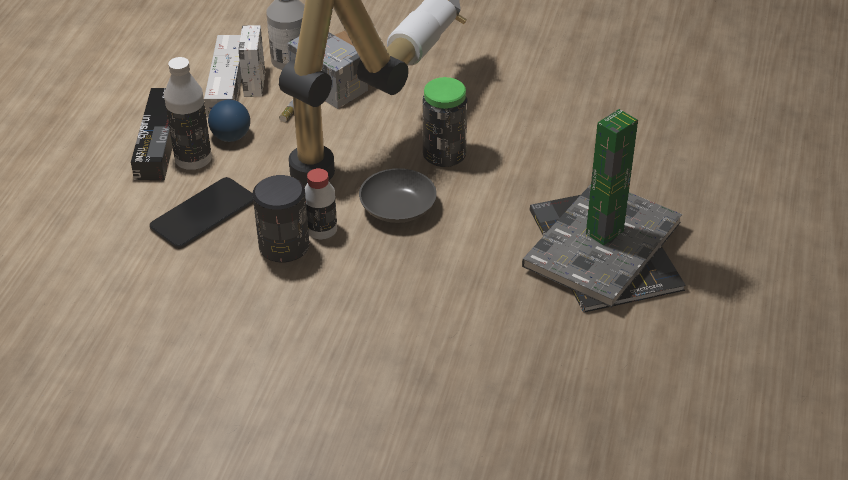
- What is the depth value of the can located at x=281, y=218?
- 1.90 m
- What is the depth value of the box located at x=153, y=140?
- 2.11 m
- The spot at pixel x=390, y=173 and the phone located at x=202, y=212: distance?
- 0.29 m
- Checking: how far is the spot at pixel x=651, y=285 from my camera right now?
- 1.91 m
- Give me the range from the camera to the ball located at x=229, y=120.
- 2.12 m
- Find the distance between the phone located at x=202, y=212 and the camera.
- 2.03 m
- Along the viewing direction, how far away is the spot at pixel x=708, y=162?
- 2.13 m
